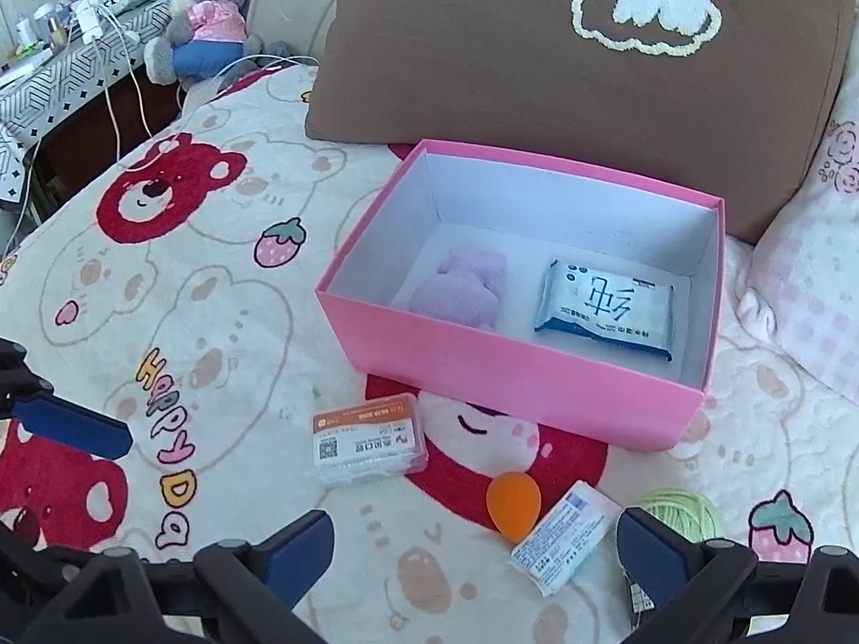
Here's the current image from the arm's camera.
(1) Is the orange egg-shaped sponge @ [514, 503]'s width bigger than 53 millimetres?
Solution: Nope
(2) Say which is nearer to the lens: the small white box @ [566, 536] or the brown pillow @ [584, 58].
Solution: The small white box
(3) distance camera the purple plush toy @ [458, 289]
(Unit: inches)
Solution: About 17.7 inches
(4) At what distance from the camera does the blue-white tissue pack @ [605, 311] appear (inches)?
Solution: About 17.7 inches
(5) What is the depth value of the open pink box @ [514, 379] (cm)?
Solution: About 37.2 centimetres
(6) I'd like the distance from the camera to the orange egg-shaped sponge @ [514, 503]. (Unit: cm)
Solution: About 36.7 centimetres
